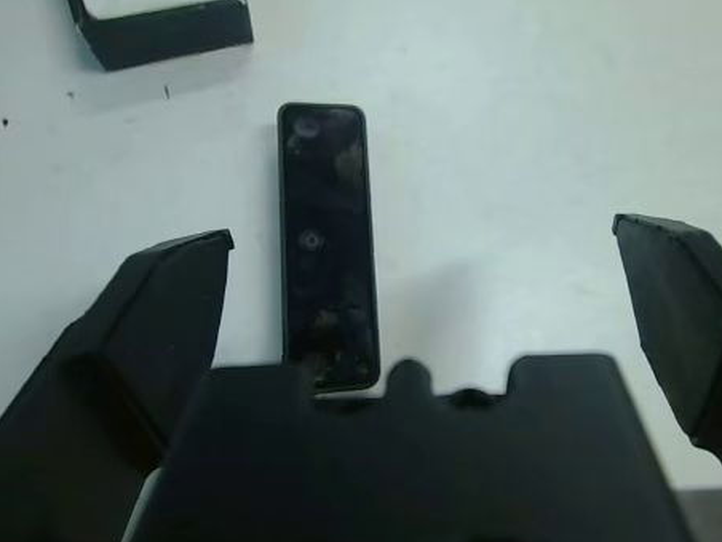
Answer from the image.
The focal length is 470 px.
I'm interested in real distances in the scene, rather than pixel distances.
Q1. Please estimate how far point (253, 298) lies from point (419, 263).
A1. 6.2 cm

Q2. How far back from the lens is point (56, 43)?
A2. 18.4 cm

Q3. Point (259, 122) is how far from point (56, 43)?
A3. 7.7 cm

Q4. need distance point (625, 139) to point (99, 207)
A4. 21.4 cm

Q5. Please tell me the depth of point (253, 298) as seen from the camera.
A5. 17.6 cm

Q6. Depth estimate for point (99, 207), please.
A6. 17.6 cm

Q7. Give me the depth of point (419, 263).
A7. 18.3 cm

